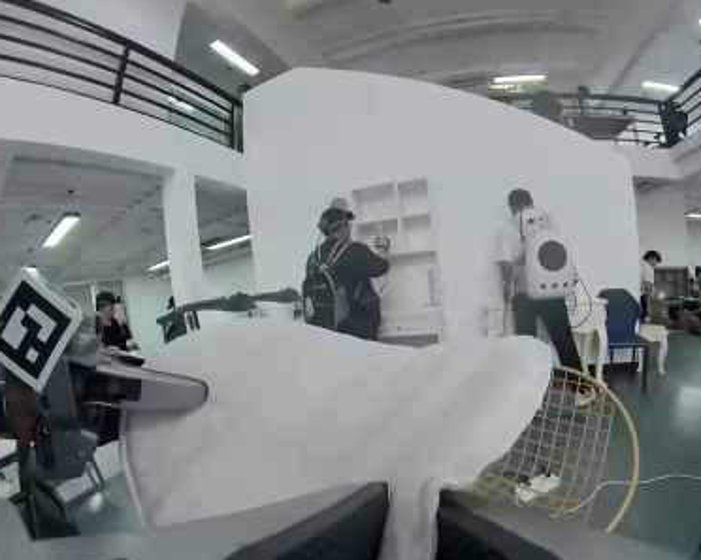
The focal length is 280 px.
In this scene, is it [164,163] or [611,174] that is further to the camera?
[164,163]

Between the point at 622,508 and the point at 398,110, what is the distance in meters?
3.206

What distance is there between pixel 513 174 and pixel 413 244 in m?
1.103

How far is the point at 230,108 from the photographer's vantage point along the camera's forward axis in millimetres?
3568

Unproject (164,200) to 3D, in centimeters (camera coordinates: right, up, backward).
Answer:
(-180.4, 82.4, -268.0)

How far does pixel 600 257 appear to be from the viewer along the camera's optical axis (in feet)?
6.485

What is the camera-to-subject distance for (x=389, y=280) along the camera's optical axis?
2738 mm

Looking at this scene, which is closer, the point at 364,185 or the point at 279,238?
the point at 364,185

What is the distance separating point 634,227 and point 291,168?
3.431 metres

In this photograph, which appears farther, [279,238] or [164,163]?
[279,238]

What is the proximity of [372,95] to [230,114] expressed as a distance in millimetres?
1908

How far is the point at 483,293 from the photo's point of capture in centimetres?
238.3

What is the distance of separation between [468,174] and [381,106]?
1.124 m

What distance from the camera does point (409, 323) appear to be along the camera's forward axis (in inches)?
83.49

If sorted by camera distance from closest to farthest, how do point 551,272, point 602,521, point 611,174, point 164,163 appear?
point 602,521, point 551,272, point 611,174, point 164,163

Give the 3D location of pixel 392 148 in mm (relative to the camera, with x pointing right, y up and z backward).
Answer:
(373, 1280, -2724)

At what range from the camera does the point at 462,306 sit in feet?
8.065

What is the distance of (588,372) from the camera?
6.378ft

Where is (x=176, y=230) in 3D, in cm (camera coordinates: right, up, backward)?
(-162.9, 50.6, -261.3)

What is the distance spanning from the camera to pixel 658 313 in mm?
3116

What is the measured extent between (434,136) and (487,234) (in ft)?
3.440

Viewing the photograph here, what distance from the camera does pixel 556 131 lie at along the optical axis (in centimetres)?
214.1

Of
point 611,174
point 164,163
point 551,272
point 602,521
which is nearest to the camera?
point 602,521
